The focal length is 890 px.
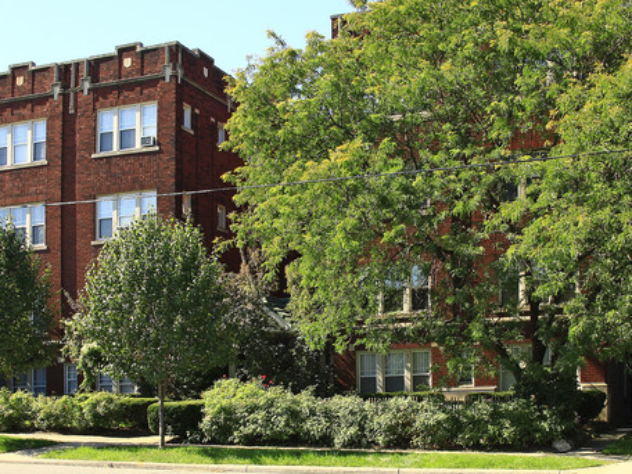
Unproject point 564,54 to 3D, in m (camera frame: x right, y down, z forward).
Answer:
(5.72, -4.19, 20.59)

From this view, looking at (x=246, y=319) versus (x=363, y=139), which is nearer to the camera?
(x=363, y=139)

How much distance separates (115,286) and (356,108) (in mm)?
7411

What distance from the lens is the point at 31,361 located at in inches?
1005

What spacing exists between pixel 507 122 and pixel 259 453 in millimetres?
9733

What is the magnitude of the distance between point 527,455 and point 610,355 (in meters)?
2.94

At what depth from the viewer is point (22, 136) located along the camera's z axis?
108ft

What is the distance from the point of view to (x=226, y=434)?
22.9 m

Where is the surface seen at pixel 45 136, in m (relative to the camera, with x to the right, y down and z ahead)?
(-10.00, -3.71, 32.55)

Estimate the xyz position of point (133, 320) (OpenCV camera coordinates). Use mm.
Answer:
(-4381, 2014, 21376)

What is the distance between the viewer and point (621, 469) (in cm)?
1719

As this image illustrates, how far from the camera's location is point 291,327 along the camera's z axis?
1103 inches

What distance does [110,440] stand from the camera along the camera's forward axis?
24.8 metres

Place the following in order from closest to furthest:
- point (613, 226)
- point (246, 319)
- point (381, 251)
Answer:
1. point (613, 226)
2. point (381, 251)
3. point (246, 319)

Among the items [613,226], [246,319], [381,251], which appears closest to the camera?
[613,226]

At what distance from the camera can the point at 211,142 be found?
1292 inches

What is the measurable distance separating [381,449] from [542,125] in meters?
8.57

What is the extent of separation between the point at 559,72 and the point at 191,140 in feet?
47.4

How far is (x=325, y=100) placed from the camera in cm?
2223

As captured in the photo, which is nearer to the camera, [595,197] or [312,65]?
[595,197]

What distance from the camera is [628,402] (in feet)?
102

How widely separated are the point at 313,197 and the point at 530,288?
5.57m

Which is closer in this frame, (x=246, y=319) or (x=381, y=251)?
(x=381, y=251)
